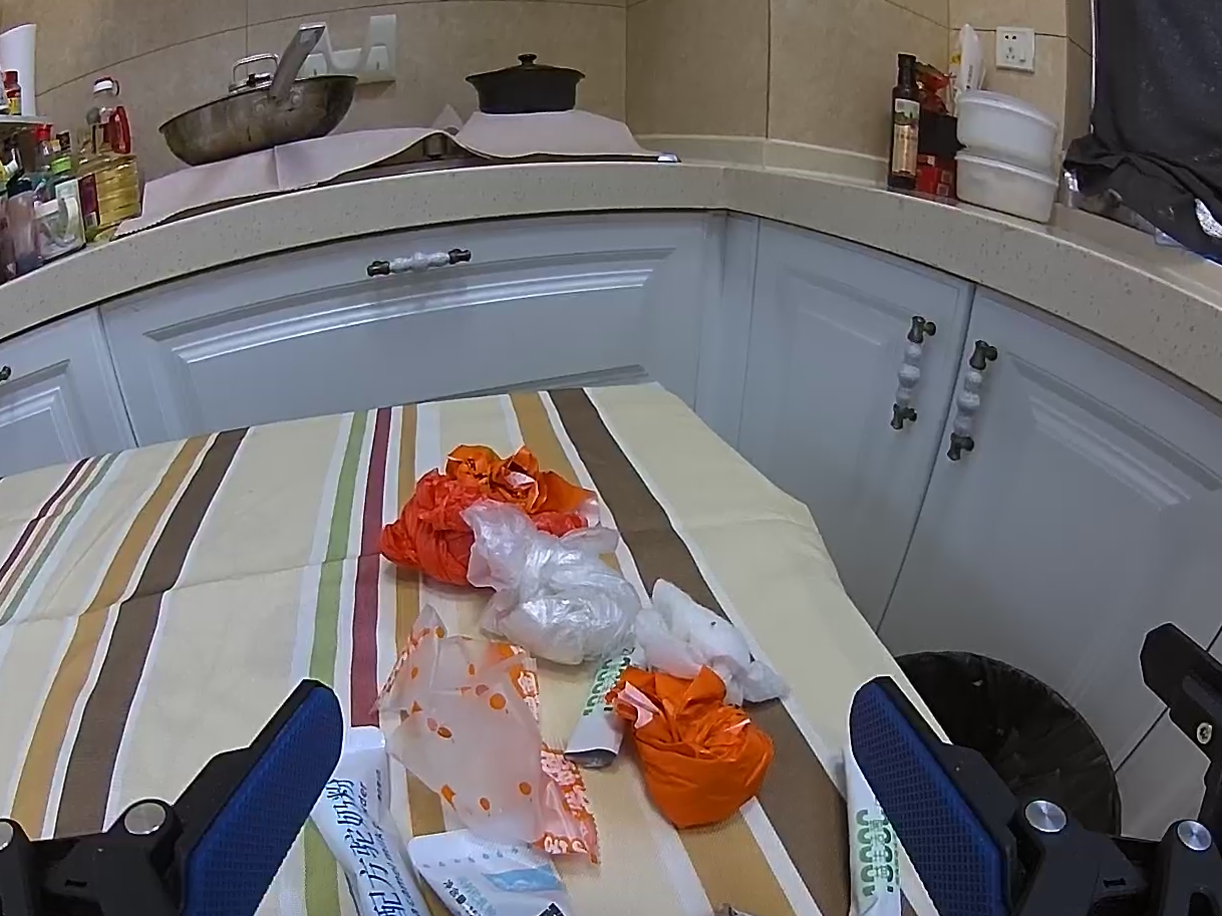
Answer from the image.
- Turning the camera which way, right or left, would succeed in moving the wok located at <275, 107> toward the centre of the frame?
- Left
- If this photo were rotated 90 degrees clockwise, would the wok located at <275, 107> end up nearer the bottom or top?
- Top
